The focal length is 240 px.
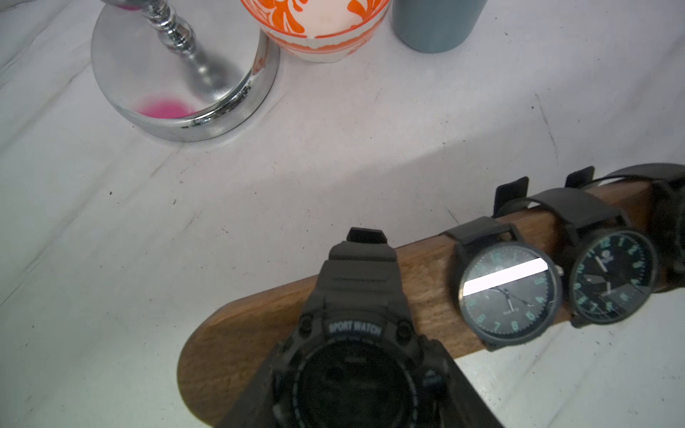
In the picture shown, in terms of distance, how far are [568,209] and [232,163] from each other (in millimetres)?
218

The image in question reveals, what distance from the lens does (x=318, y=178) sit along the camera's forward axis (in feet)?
0.64

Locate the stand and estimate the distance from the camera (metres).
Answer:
(259, 326), 0.100 metres

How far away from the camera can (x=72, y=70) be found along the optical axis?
8.28 inches

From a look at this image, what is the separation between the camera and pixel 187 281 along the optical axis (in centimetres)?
18.4

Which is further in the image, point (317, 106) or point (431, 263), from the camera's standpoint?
point (317, 106)

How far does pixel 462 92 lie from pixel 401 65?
0.185 feet

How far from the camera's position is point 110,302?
0.598 ft

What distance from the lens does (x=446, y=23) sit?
0.601 feet

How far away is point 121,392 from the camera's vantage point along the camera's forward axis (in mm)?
173

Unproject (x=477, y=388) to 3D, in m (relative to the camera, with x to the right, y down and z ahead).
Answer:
(0.089, 0.117, 0.173)

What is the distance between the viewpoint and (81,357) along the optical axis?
0.18 metres

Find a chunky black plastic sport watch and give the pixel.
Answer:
[356, 356]

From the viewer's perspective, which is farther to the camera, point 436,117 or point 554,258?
point 436,117

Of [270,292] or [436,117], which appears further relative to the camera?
[436,117]

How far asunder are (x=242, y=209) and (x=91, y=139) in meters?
0.14

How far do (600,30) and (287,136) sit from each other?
0.29 m

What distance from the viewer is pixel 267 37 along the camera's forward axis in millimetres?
197

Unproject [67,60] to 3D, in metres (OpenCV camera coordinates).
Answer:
(-0.252, -0.127, 0.212)
